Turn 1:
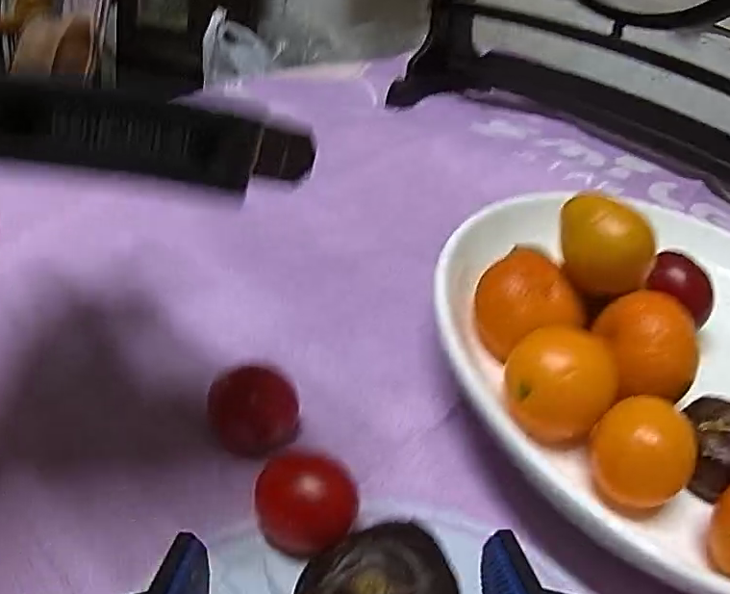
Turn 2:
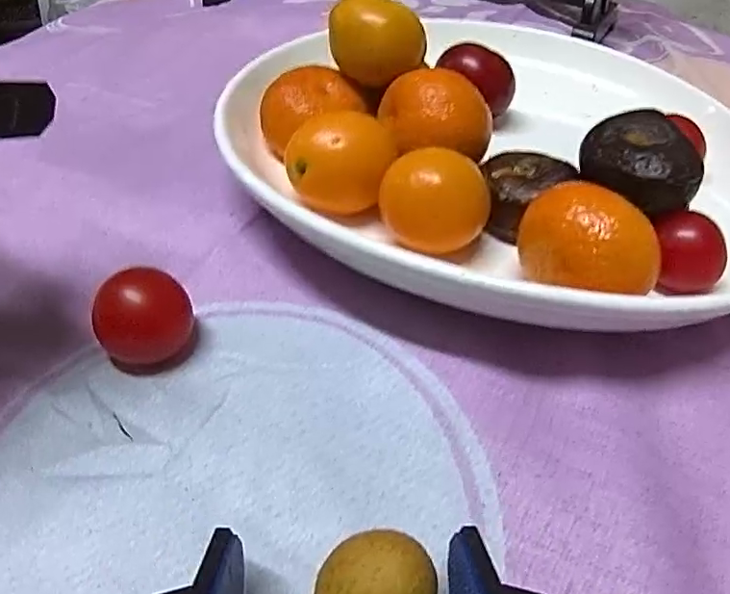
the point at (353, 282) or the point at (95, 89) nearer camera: the point at (353, 282)
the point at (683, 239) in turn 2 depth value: 0.173 metres
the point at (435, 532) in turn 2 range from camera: 0.132 metres
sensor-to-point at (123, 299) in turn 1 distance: 0.255 metres
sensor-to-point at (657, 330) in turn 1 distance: 0.187 metres
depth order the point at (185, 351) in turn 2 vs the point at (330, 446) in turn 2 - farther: the point at (185, 351) in turn 2
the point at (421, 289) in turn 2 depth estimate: 0.163 metres
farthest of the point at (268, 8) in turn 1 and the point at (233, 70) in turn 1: the point at (268, 8) in turn 1
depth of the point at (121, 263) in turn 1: 0.279 metres
